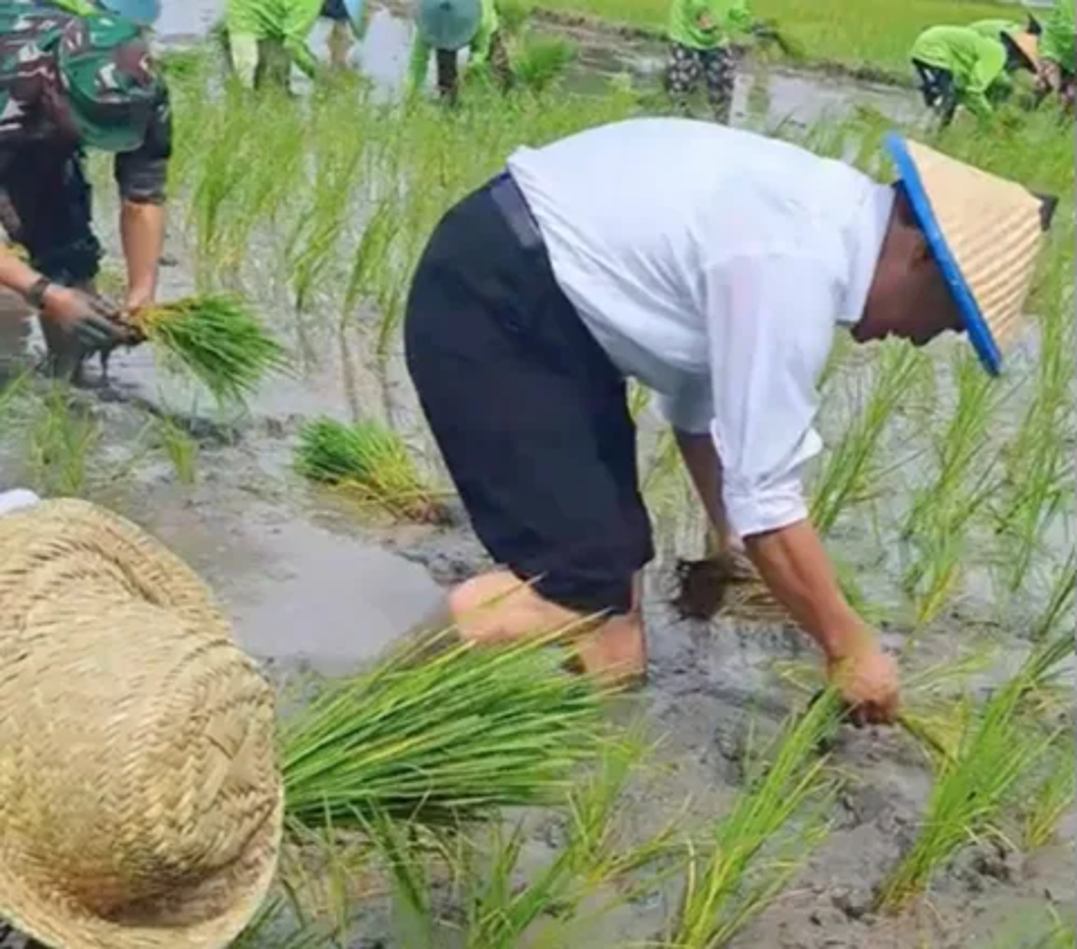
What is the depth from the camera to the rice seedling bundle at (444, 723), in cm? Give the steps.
Opposite edges: (282, 739), (603, 720)
Physical size across the view ≈ 32.1 cm
Apparent size = √((603 - 282)² + (739 - 720)²) = 322 px
Focal length ≈ 2070 px
Depth = focal length · physical size / apparent size = 2070 · 32.1 / 322 = 206.4 cm
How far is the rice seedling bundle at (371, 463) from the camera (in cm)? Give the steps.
Opposite edges: (295, 446), (448, 512)
Physical size across the view ≈ 30.5 cm
Apparent size = √((448 - 295)² + (512 - 446)²) = 167 px
Depth = focal length · physical size / apparent size = 2070 · 30.5 / 167 = 378.1 cm
